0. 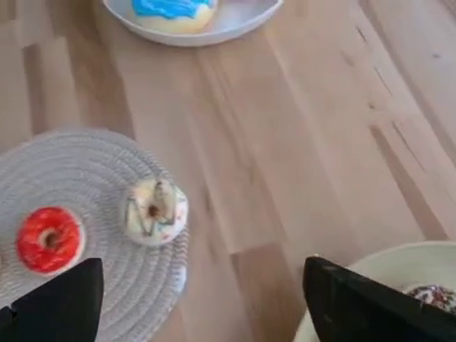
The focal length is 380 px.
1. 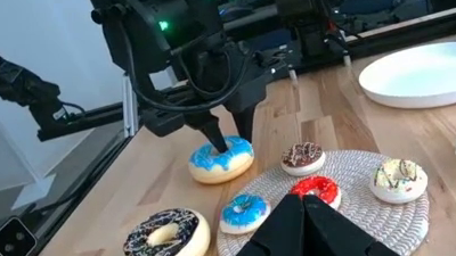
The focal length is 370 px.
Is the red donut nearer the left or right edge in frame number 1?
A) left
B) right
B
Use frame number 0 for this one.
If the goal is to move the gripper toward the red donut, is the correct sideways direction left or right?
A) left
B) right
A
